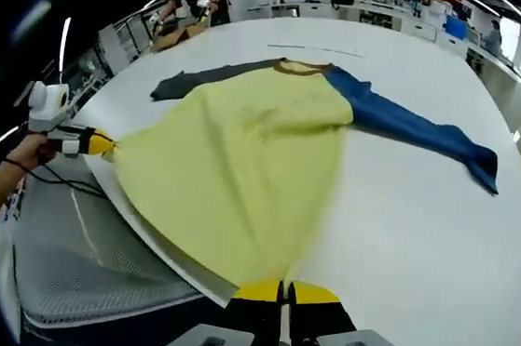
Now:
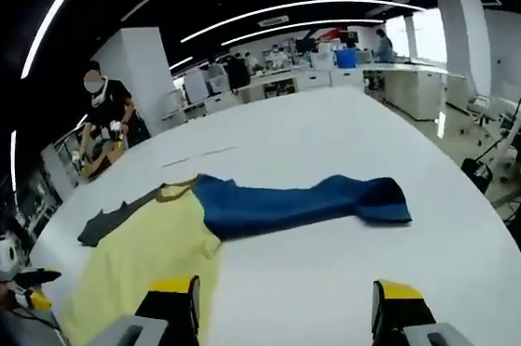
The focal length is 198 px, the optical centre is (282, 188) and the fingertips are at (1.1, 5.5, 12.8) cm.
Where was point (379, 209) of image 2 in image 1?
[481, 172]
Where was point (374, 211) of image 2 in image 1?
[478, 170]
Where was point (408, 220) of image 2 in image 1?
[495, 193]
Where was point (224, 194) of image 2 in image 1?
[360, 91]
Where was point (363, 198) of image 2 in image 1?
[473, 156]
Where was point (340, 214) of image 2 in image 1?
[456, 157]
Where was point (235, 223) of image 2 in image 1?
[372, 119]
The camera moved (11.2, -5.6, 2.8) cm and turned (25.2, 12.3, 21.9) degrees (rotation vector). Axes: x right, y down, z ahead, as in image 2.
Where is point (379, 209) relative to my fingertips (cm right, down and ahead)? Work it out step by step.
Same point in image 1: (481, 172)
Lens distortion: too large to triangulate
Depth ≈ 20.6 cm
Right of the camera ≈ 11.1 cm
Down from the camera ≈ 2.5 cm
From the fingertips = (right, down, depth) - fingertips = (11.1, 2.5, 20.6) - (1.1, 5.5, 12.8) = (10.0, -3.0, 7.8) cm
Between the fingers? no
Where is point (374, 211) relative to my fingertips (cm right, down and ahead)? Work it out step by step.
Same point in image 1: (478, 170)
Lens distortion: too large to triangulate
Depth ≈ 20.6 cm
Right of the camera ≈ 10.4 cm
Down from the camera ≈ 2.7 cm
From the fingertips = (right, down, depth) - fingertips = (10.4, 2.7, 20.6) - (1.1, 5.5, 12.8) = (9.3, -2.8, 7.8) cm
Between the fingers? no
